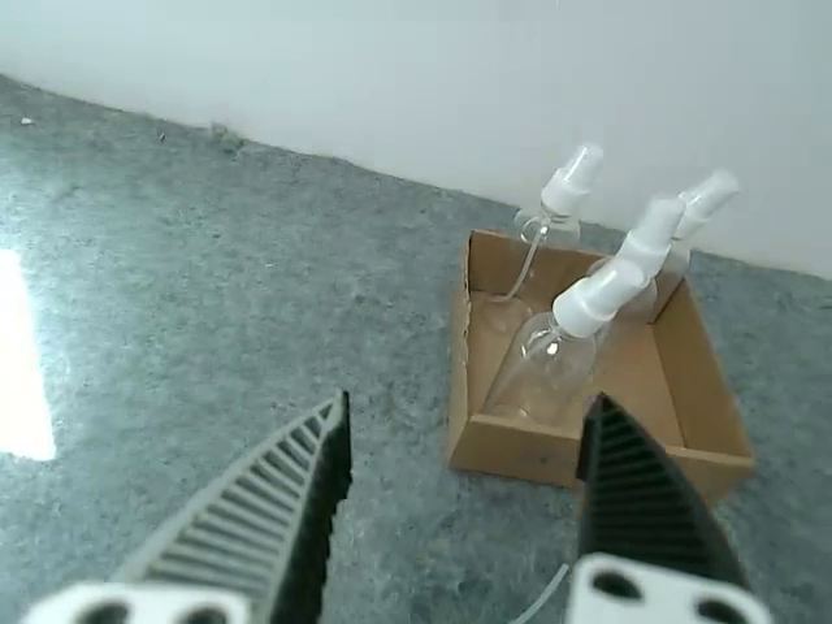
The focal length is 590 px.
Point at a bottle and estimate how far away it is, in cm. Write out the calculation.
Pixel: (547, 364)
Opposite edges: (528, 321), (595, 358)
Apparent size = √((595 - 528)² + (358 - 321)²) = 77 px
Real size ≈ 3.8 cm
Distance from the camera = focal length · real size / apparent size = 590 · 3.8 / 77 = 29.1 cm
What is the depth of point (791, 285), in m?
0.510
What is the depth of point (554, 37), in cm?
42.8
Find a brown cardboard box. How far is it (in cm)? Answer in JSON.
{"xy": [671, 386], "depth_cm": 40.3}
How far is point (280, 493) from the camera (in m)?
0.093
